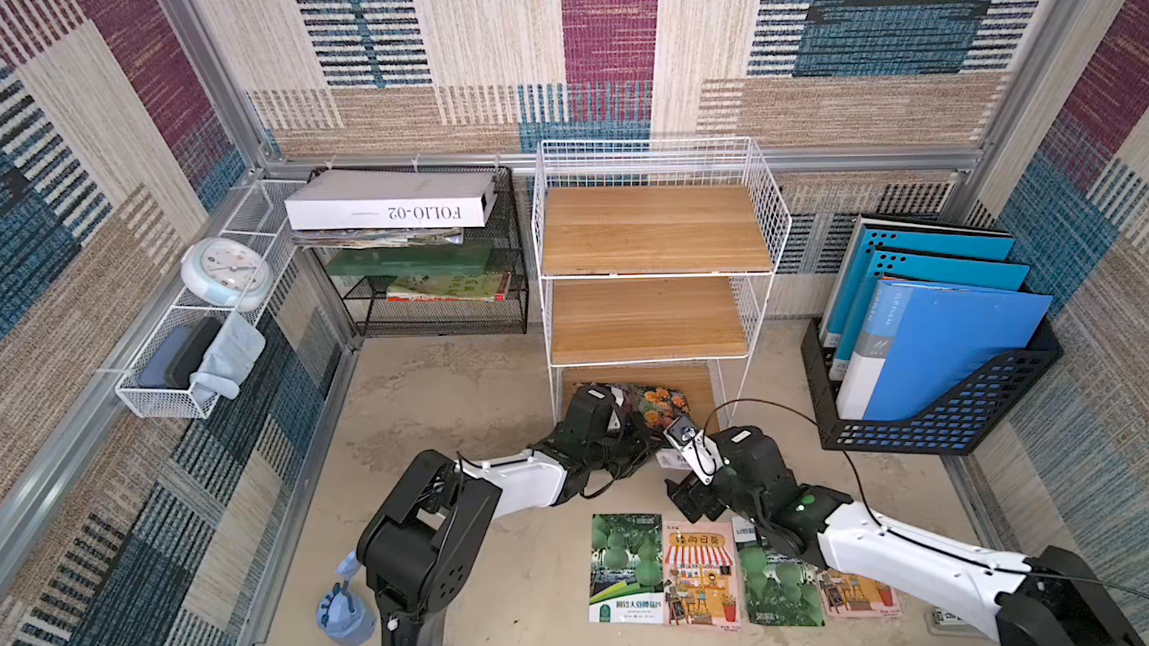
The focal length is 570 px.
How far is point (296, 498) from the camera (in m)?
1.039
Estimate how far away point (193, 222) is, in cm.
80.9
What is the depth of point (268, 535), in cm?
96.9
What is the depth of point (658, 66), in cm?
85.3
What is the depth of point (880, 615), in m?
0.855
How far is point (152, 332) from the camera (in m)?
0.691
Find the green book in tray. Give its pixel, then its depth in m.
(470, 259), 1.033 m
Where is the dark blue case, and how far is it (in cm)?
(179, 352), 66.5 cm
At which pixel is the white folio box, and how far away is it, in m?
(405, 200), 0.807 m
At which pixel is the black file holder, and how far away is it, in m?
(958, 417), 0.940 m
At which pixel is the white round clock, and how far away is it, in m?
(226, 272), 0.760 m
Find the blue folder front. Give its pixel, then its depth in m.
(920, 344), 0.889 m
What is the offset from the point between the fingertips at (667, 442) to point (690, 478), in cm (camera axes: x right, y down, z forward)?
1.3, 3.2, -16.8
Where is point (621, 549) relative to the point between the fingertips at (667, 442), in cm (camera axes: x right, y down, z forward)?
-7.7, 16.8, -3.2
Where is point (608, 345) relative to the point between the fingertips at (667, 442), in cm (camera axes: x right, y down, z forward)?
-9.8, -15.5, -7.6
